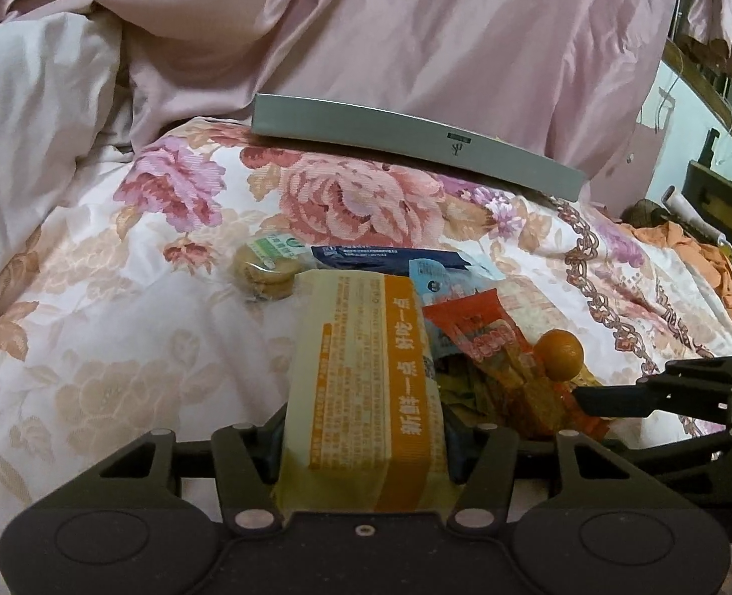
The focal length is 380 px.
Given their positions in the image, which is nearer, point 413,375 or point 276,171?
point 413,375

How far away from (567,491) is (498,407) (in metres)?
0.126

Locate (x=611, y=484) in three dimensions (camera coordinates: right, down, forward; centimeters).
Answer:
(5.2, 3.9, 5.9)

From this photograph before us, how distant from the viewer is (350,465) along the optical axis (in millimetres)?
100

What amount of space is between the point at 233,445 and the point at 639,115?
43.48 inches

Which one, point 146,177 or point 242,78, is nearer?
point 146,177

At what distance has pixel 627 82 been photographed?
54.8 centimetres

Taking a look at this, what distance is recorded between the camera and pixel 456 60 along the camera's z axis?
521 mm

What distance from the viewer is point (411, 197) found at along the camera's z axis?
32.2 centimetres

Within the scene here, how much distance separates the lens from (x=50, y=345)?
0.491 ft

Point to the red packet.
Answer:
[482,337]

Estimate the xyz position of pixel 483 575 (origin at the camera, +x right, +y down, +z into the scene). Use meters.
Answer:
(0.018, 0.042, 0.044)

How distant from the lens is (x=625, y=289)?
0.382 m

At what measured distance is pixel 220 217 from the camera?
0.288m

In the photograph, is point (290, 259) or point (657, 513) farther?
point (290, 259)

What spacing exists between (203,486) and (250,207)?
0.234 metres

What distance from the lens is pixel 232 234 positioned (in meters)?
0.283

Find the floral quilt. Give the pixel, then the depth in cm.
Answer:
(111, 327), 17.3 cm

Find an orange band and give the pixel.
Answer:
[404, 376]

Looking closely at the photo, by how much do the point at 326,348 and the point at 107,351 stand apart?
121 mm
